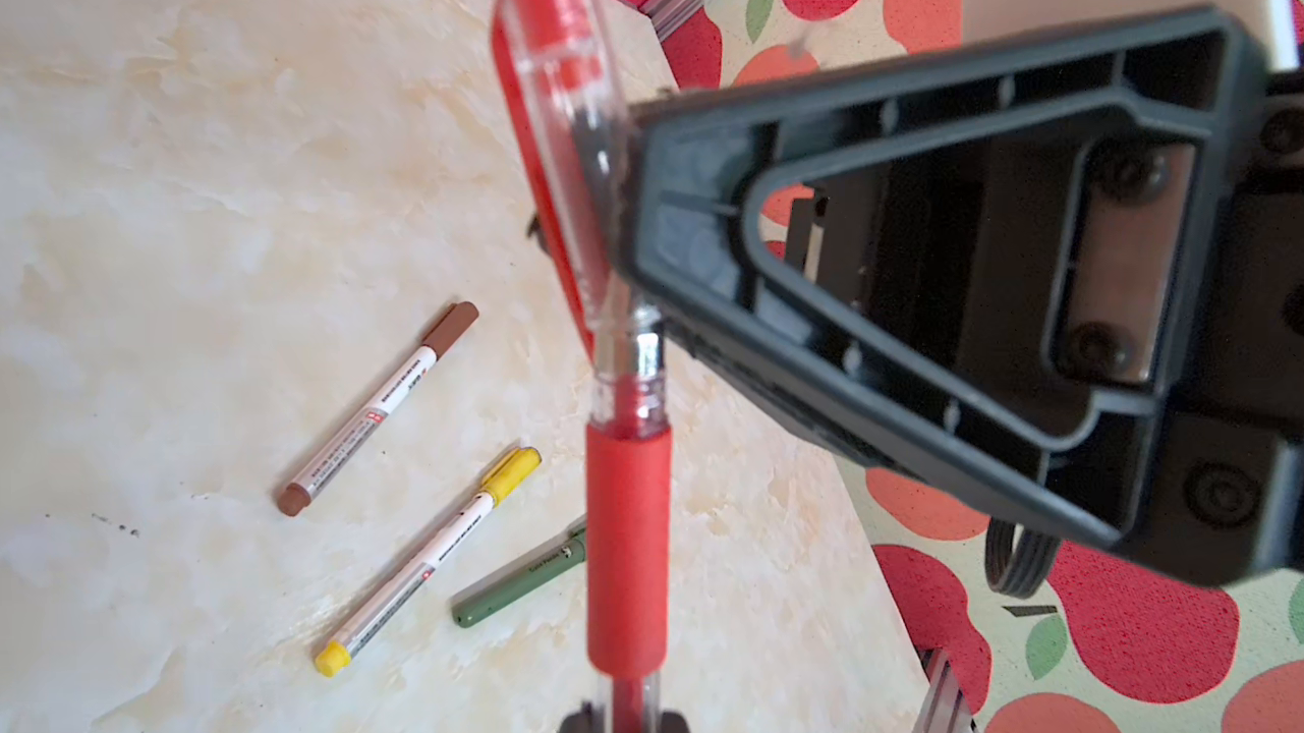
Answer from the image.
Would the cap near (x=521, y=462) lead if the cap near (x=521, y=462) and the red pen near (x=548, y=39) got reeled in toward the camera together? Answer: no
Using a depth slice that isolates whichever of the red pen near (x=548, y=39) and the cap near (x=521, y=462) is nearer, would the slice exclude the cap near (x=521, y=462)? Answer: yes
